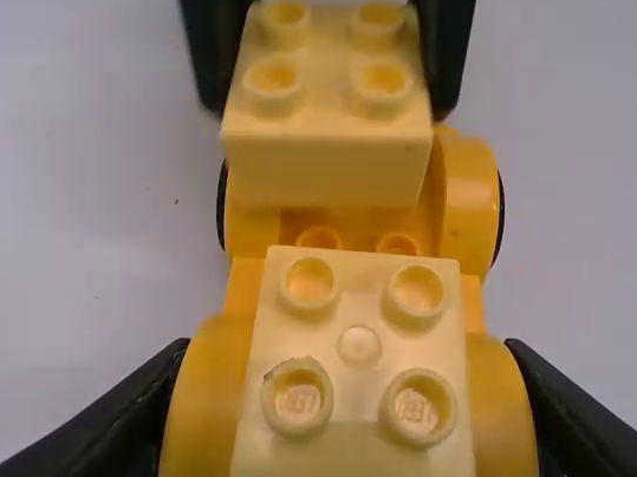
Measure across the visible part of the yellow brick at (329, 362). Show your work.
Real span ≈ 3.1 cm
Edge pixels: (248, 362), (467, 362)
Apparent span = 467 - 248 = 219 px
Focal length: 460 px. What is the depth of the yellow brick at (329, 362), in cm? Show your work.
Distance from the camera = focal length · real span / apparent span = 460 · 3.1 / 219 = 6.5 cm
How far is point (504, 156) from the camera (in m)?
0.14
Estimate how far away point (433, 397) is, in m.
0.06
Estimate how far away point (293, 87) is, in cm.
7.1
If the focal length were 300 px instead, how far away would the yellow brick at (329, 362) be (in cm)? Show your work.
Distance from the camera = focal length · real span / apparent span = 300 · 3.1 / 219 = 4.2 cm
